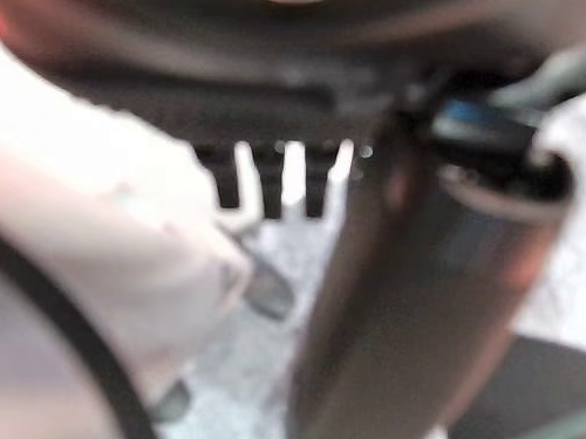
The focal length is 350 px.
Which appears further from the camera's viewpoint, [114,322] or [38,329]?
[114,322]

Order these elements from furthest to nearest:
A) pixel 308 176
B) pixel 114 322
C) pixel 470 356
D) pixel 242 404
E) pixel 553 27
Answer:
pixel 242 404 > pixel 308 176 > pixel 114 322 > pixel 470 356 > pixel 553 27

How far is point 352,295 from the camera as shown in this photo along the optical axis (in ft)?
0.210

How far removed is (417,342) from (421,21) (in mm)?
48

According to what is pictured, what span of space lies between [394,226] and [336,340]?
3.0 cm

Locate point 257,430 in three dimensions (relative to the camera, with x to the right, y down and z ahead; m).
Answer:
(-0.057, 0.337, 0.536)

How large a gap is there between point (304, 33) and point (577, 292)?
710mm

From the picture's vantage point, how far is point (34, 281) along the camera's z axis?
6.6cm

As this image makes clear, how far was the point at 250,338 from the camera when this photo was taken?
540mm

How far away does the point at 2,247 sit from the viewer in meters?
0.096

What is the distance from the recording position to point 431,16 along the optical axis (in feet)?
0.136

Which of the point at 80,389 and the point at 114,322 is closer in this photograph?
the point at 80,389

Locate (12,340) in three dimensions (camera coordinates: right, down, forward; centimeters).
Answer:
(-7.3, 3.2, 9.1)

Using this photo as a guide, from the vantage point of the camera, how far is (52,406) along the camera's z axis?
7.9 centimetres

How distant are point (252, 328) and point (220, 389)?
4.22 inches

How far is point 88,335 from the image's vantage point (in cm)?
5.9

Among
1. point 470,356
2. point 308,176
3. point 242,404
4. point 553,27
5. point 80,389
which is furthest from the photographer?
point 242,404

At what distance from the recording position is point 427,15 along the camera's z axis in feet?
0.136

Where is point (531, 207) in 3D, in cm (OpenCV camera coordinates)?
(3.2, -0.1, 4.8)

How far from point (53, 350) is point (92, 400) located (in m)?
0.017

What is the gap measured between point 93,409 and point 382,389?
0.075 metres

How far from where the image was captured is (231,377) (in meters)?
0.535
